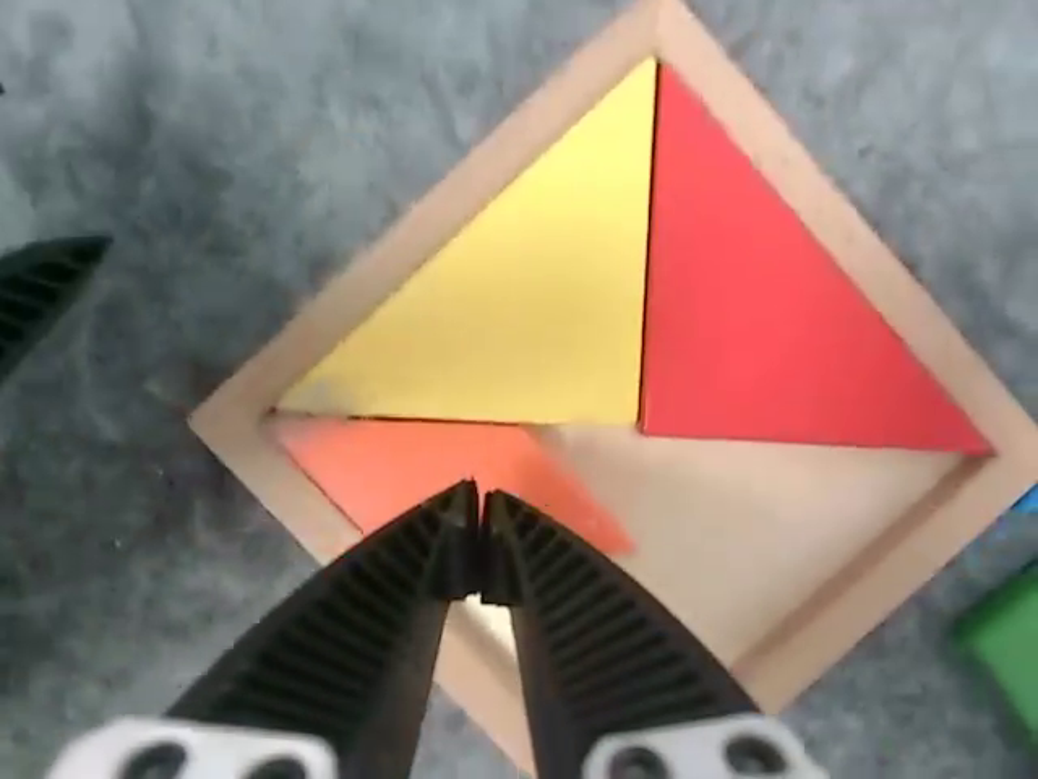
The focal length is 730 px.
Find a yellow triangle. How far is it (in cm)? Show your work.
Location: (519, 317)
Endpoints: (463, 228), (636, 414)
Apparent size = sqrt((636 - 463)^2 + (414 - 228)^2) = 254 px
Physical size: about 4.8 cm
Distance from the camera = focal length * physical size / apparent size = 730 * 4.8 / 254 = 13.8 cm
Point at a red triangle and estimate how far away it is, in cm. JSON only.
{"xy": [746, 310], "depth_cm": 14.1}
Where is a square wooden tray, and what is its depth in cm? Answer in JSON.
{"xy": [800, 179], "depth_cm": 14.0}
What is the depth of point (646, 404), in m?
0.142
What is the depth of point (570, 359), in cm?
14.0
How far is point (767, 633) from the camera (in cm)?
15.2
